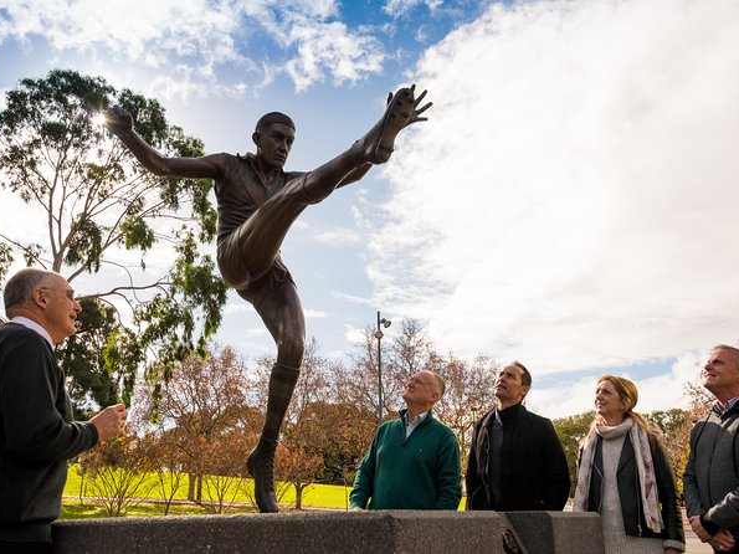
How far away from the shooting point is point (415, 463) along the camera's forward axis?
4168 millimetres

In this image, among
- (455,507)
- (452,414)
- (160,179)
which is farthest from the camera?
(452,414)

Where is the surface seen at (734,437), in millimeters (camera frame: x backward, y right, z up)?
(-4230, 2230, -983)

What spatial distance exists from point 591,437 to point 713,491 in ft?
2.88

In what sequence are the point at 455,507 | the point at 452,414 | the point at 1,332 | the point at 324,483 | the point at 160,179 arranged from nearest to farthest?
1. the point at 1,332
2. the point at 455,507
3. the point at 160,179
4. the point at 452,414
5. the point at 324,483

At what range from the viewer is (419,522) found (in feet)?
7.27

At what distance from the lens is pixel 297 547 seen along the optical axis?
225cm

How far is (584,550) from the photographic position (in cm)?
383

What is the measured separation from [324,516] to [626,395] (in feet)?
10.8

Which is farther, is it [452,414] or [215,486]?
[452,414]

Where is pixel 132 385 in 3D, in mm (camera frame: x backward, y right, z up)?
(-22892, -7925, -3630)

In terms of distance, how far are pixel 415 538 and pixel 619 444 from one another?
120 inches

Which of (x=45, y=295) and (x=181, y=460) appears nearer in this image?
(x=45, y=295)

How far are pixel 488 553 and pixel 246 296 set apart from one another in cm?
232

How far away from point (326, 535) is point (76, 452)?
109 cm

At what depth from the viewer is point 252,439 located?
89.1ft

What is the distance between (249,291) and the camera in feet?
14.3

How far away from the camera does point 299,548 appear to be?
2.24 metres

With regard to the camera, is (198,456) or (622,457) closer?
(622,457)

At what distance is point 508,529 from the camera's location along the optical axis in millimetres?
3260

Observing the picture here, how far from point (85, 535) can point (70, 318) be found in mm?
900

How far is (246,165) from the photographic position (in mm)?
4553

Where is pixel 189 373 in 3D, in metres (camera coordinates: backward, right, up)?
(-35.11, -9.22, -4.93)
